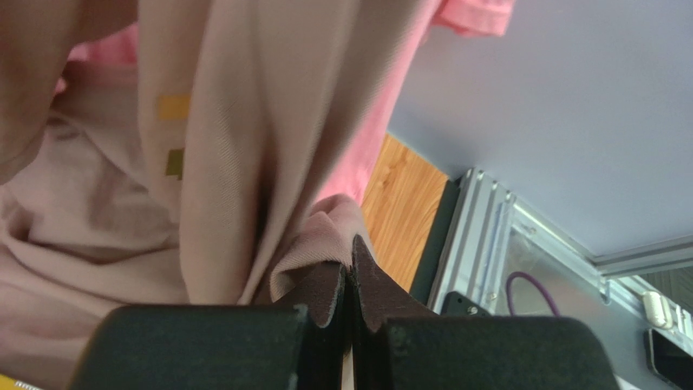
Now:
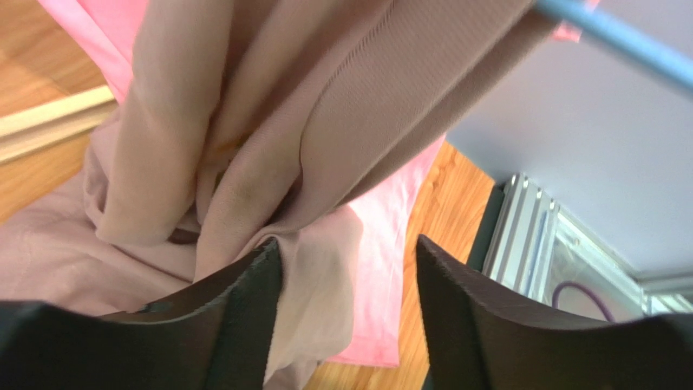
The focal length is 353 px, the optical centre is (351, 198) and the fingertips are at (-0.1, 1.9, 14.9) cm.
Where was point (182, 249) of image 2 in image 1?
[105, 269]
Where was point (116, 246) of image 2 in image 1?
[32, 269]
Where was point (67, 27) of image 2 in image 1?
out of view
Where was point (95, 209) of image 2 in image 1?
[7, 236]
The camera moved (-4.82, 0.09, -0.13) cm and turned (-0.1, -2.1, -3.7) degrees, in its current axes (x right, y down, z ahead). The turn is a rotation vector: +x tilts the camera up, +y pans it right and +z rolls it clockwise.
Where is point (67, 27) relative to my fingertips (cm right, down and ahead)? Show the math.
In image 1: out of view, so can't triangulate
Depth by eye ~ 25.2 cm
Right of the camera ~ -20.6 cm
Down from the camera ~ -12.4 cm
From the fingertips = (right, down, depth) - fingertips = (-20.6, -12.4, 25.2) - (-0.1, 1.9, 14.9) = (-20.5, -14.3, 10.3) cm
Would the fingertips close on that exact spot? no
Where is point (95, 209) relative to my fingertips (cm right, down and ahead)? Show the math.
In image 1: (7, 236)
Lens distortion: small
Without the rotation = (7, 236) rotated by (0.1, 2.1, 3.7) degrees = (30, 213)
Shift in x = 30 - 95 = -65 px
Pixels from centre = 30 - 351 = -321 px
Depth = (focal length * move right - pixels from centre * move ahead) / shift = (353 * (-4.82) - (-321) * (-0.13)) / (-65) = (-1701.46 - 41.73) / (-65) = -1743.19 / (-65) = 26.8 cm
Right of the camera ~ -19.8 cm
Down from the camera ~ 0.8 cm
From the fingertips = (right, down, depth) - fingertips = (-19.8, 0.8, 26.8) - (-0.1, 1.9, 14.9) = (-19.7, -1.1, 11.9) cm
Would the fingertips close on that exact spot? no
